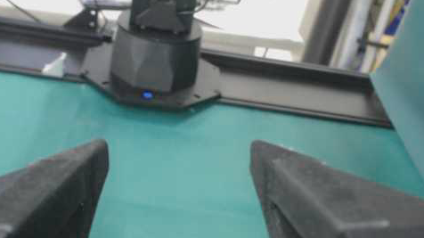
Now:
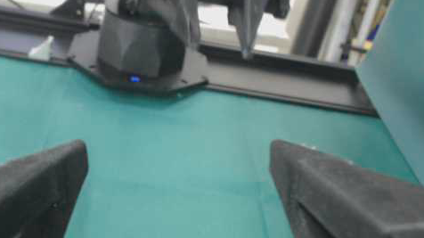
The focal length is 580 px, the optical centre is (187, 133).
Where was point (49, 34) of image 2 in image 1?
[62, 49]
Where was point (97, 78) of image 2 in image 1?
[110, 95]
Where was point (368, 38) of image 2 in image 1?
[386, 32]
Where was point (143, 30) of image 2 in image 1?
[156, 46]
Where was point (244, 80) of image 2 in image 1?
[257, 92]
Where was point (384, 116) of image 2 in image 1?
[398, 127]
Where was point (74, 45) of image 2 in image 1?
[87, 60]
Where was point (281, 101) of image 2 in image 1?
[294, 113]
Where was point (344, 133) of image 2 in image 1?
[358, 146]
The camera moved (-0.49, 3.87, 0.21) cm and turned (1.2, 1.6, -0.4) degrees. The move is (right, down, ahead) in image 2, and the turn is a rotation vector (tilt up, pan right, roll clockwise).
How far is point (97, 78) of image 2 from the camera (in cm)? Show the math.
In image 1: (110, 95)
Lens distortion: small
Without the rotation = (110, 95) rotated by (-1.2, -1.6, 0.4) degrees = (94, 106)
Parallax in y = 106 − 78 = 28 px
Pixels from centre = 106 − 133 = -27 px
Depth = (focal length × move down − pixels from centre × move ahead) / parallax = (580 × 3.87 − (-27) × 0.21) / 28 = (2244.6 − (-5.67)) / 28 = 2250.27 / 28 = 80.4 cm
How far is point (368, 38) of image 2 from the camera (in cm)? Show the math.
In image 1: (386, 32)
Lens distortion: small
Without the rotation = (386, 32) rotated by (-1.2, -1.6, 0.4) degrees = (368, 47)
Parallax in y = 47 − 38 = 9 px, too small to triangulate
Depth by eye ≈ 245.1 cm
